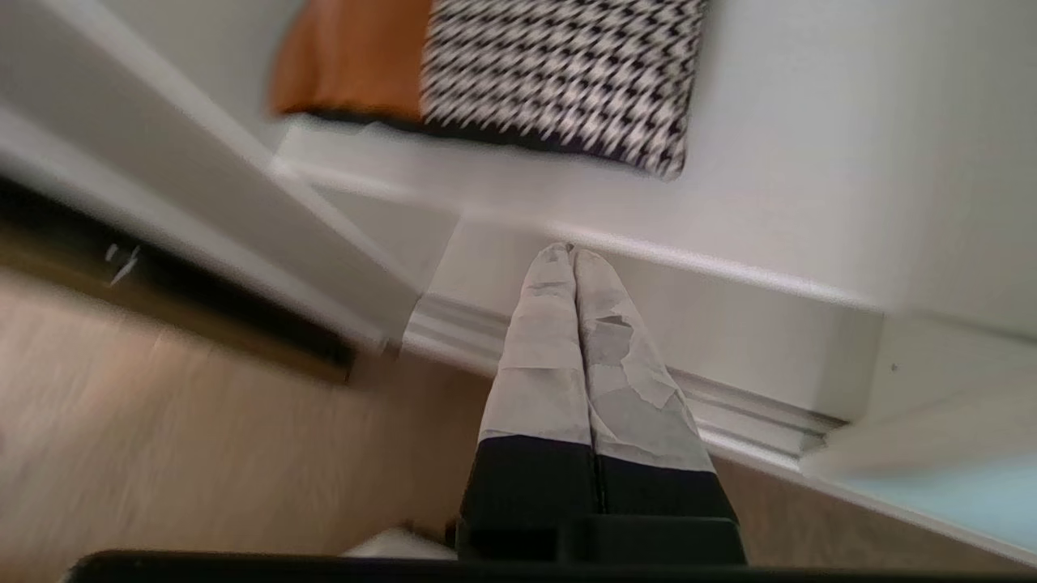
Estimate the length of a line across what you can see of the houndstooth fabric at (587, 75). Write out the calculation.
Real size ~ 23.0 cm
Opposite edges: (425, 52), (690, 90)
Size in pixels = sqrt((690 - 425)**2 + (90 - 52)**2) = 268 px
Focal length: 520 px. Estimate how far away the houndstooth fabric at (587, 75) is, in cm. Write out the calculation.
Distance from the camera = focal length * real size / size in pixels = 520 * 23.0 / 268 = 44.6 cm
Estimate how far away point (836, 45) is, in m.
0.463
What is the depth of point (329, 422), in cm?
110.8
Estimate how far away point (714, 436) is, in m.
0.800
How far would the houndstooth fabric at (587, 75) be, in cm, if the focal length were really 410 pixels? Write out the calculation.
Distance from the camera = focal length * real size / size in pixels = 410 * 23.0 / 268 = 35.2 cm
